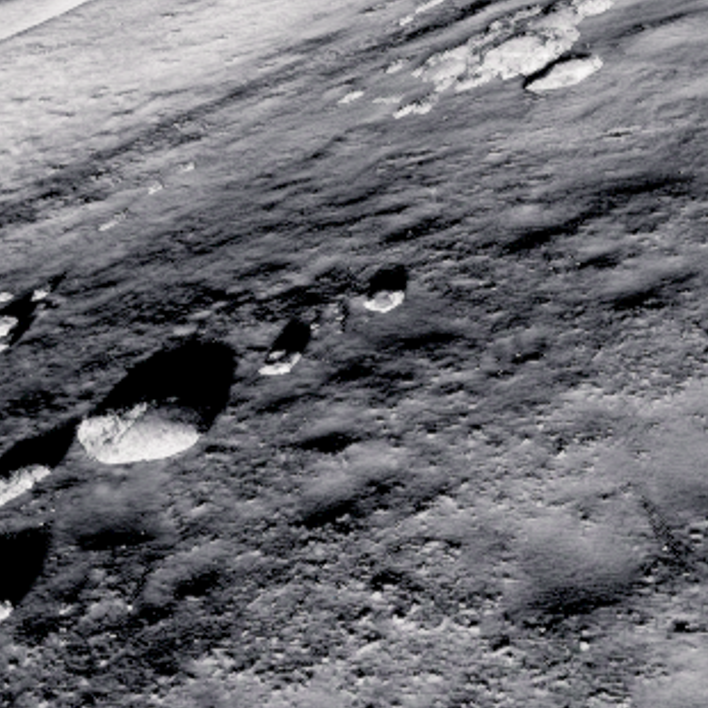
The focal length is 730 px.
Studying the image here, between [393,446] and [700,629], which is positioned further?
[393,446]

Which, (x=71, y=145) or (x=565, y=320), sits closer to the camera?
(x=565, y=320)

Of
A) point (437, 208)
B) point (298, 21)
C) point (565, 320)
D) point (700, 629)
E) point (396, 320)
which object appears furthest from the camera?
point (298, 21)

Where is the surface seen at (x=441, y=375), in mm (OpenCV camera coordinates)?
(937, 213, 8249)

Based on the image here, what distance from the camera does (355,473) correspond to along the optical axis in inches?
287

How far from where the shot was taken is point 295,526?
272 inches

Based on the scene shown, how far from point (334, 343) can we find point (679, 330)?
3.96 metres

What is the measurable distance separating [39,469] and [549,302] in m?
6.51

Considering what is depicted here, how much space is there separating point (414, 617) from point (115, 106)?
96.1ft

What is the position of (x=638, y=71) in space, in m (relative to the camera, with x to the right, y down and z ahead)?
(5.09, -5.15, 13.48)

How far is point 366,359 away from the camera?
9000 mm

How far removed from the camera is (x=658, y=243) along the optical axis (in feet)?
30.2

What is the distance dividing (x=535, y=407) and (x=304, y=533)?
2524 mm

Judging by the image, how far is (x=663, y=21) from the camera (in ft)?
50.2

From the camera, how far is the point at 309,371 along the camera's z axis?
9.17m

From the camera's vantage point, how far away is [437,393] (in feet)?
26.2

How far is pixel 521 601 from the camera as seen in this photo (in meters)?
5.68

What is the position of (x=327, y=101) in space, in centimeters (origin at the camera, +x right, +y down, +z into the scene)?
(-77, -710, 2003)

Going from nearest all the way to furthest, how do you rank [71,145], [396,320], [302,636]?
[302,636], [396,320], [71,145]

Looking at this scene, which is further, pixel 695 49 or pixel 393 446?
pixel 695 49

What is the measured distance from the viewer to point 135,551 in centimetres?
726

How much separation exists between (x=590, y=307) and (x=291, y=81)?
17942mm

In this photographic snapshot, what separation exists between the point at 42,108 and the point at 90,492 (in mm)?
30249
